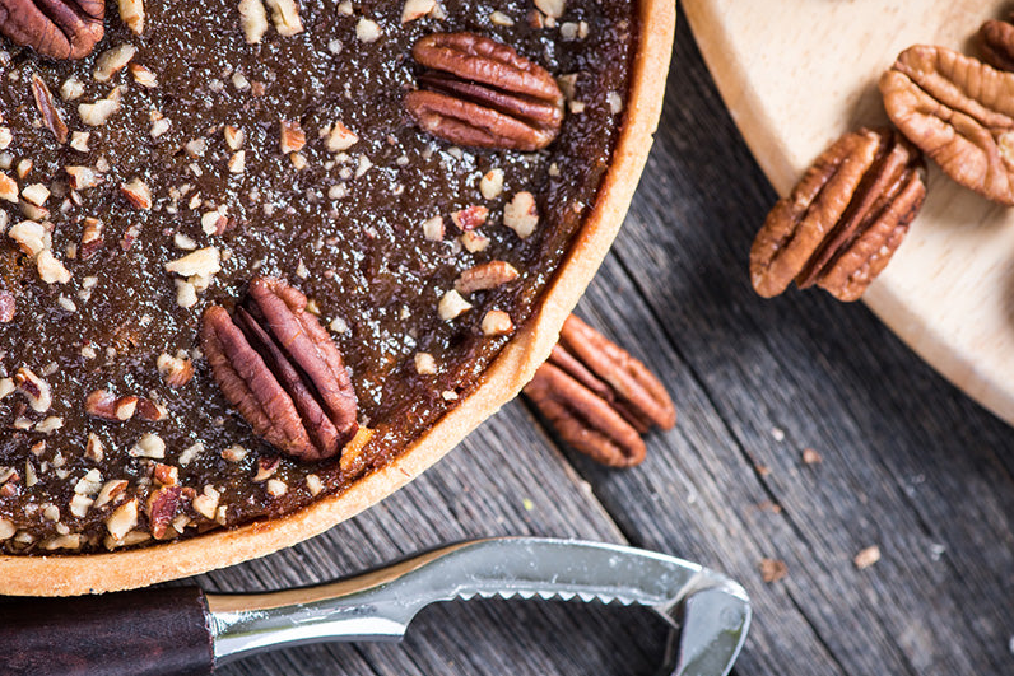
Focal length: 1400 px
Along the camera's viewing axis, the whole pecan half at 282,371 is 24cm out.
In this image, the depth of the spot at pixel 152,493 is roughly 25cm.
The photo places the spot at pixel 305,490 at a depth of 25cm.
